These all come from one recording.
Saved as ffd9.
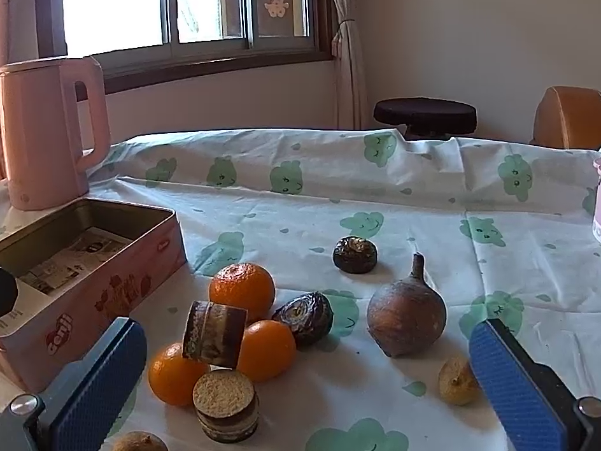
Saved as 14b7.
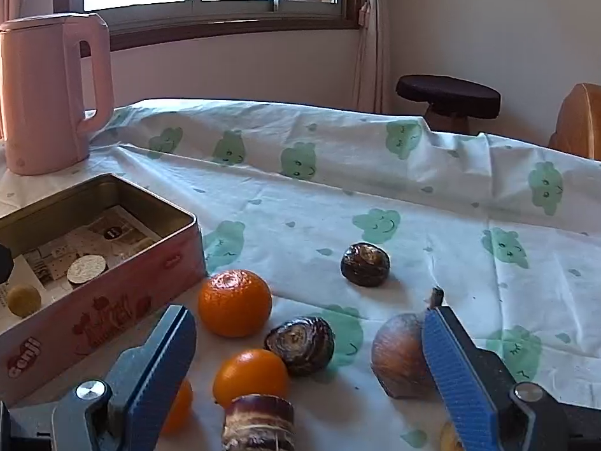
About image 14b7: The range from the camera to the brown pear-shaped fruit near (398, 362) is 18.4 cm.
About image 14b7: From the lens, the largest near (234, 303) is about 22.4 cm away.
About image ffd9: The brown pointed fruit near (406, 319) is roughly 4.7 cm across.
